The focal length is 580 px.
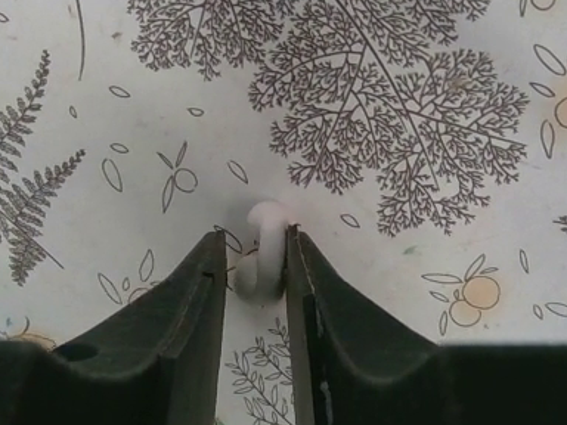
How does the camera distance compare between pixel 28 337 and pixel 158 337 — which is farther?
pixel 28 337

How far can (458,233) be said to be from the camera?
0.512 ft

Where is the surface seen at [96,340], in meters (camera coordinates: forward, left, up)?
(0.081, 0.026, -0.018)

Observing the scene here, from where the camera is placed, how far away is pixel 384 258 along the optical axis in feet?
0.527

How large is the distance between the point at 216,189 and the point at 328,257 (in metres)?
0.036

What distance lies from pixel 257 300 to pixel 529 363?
0.136 meters

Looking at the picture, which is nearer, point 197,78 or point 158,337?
point 158,337

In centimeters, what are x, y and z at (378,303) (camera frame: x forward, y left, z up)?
(16.5, -2.6, -2.5)

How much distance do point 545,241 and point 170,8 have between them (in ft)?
0.375

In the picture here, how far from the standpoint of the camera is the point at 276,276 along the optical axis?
0.164 meters

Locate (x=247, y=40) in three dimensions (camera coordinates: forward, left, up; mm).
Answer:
(144, 9, 43)

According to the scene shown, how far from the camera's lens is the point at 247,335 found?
173 mm

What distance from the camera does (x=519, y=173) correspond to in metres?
0.149

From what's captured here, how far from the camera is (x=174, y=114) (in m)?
0.152

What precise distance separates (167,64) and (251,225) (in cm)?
4.9

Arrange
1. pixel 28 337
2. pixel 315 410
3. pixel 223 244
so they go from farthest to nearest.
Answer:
pixel 28 337
pixel 223 244
pixel 315 410

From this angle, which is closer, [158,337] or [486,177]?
[158,337]

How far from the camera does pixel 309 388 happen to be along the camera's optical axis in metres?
0.088

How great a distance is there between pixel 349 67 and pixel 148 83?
0.172ft

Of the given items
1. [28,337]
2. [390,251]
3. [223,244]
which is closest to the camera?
[223,244]

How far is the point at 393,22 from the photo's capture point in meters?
0.139

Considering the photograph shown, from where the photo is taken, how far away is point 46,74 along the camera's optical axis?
0.152m
